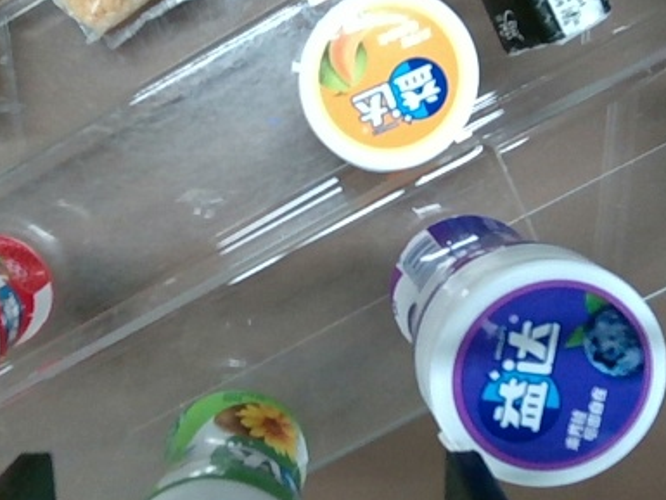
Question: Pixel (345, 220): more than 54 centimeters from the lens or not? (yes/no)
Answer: no

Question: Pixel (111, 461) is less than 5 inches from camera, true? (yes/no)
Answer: no

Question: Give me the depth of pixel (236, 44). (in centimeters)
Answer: 35.5 centimeters

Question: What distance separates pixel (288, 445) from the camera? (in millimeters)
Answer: 220 millimeters

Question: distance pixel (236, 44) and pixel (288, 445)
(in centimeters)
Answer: 22.4 centimeters

